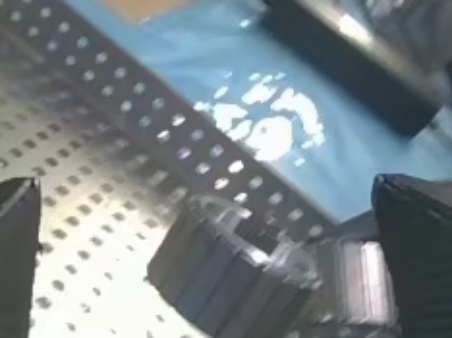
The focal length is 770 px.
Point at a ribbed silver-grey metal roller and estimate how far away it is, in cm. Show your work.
Location: (228, 269)
Edges: (166, 234), (299, 312)
Span in pixels = √((299 − 166)² + (312 − 234)²) = 154 px
True span ≈ 3.3 cm
Depth = focal length × true span ÷ span in pixels = 770 × 3.3 ÷ 154 = 16.5 cm
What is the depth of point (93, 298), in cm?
31.8
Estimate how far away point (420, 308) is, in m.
0.092
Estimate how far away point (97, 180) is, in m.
0.389
